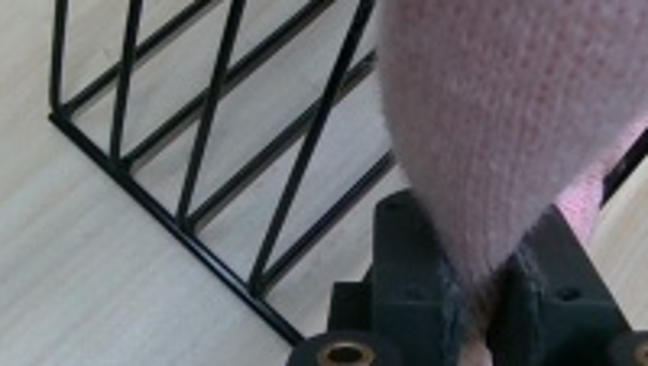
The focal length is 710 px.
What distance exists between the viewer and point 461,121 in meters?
0.08

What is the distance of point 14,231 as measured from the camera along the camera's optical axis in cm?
23.9

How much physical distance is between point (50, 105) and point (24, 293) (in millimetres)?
68

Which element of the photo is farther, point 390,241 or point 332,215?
point 332,215

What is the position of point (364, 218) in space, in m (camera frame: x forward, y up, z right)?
(0.239, -0.012, 0.014)

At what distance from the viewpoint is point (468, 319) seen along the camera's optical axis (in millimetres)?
98

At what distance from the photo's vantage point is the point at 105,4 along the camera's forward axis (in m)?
0.28

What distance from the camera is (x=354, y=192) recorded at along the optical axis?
0.24m

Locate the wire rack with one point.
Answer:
[199,89]

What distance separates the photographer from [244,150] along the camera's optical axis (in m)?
0.25

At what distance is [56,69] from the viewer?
0.24 meters

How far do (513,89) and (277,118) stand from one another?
188 mm

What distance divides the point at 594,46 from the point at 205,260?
0.600 ft

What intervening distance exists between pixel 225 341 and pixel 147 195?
0.06 metres

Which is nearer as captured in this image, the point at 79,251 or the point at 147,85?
the point at 79,251

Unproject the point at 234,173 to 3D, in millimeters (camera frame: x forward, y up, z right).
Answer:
(246, 3, -30)

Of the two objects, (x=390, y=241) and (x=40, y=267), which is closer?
(x=390, y=241)

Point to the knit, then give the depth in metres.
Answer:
(523,56), 0.068 metres

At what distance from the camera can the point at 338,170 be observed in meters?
0.25
